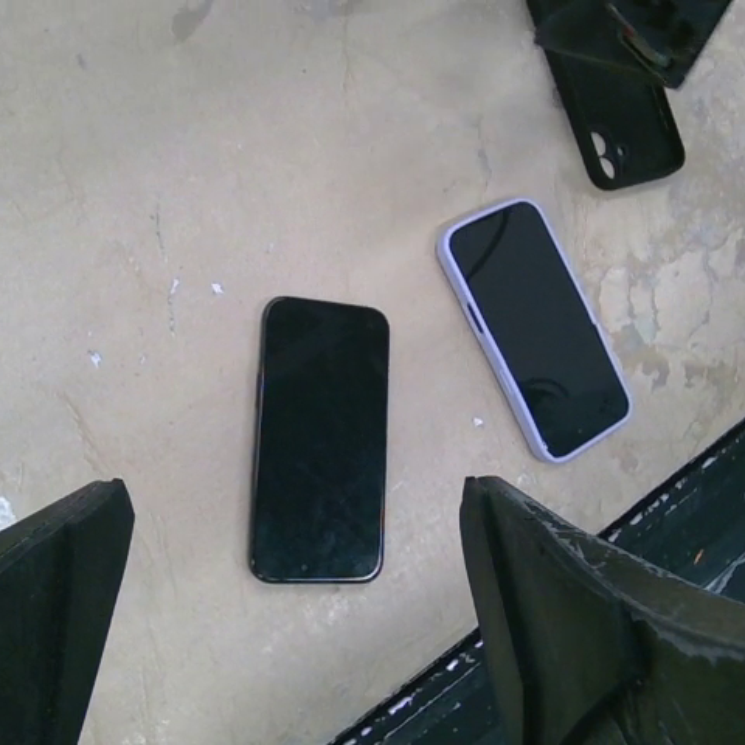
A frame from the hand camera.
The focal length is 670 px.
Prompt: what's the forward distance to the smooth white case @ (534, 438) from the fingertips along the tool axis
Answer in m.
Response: 0.152 metres.

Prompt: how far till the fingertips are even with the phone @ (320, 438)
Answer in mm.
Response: 129 millimetres.

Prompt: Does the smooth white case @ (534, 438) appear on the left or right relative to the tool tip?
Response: Right.

